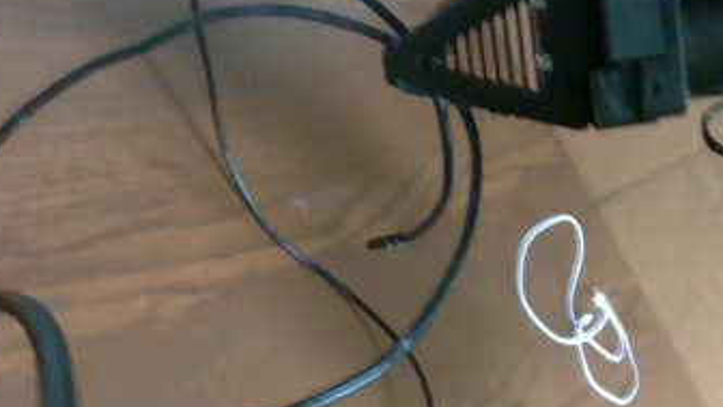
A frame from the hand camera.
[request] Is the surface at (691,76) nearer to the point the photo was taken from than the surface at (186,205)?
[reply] Yes
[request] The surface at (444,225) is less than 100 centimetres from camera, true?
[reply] Yes
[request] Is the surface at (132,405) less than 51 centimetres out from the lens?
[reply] Yes
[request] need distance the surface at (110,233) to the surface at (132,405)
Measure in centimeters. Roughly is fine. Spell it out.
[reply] Ten centimetres
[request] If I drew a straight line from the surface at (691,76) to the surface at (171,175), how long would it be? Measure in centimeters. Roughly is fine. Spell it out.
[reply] Thirty-four centimetres
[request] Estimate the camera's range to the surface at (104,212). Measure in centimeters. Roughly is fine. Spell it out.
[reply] Forty-two centimetres
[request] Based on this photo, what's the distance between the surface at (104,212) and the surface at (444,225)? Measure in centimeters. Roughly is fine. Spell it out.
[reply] Thirty-three centimetres
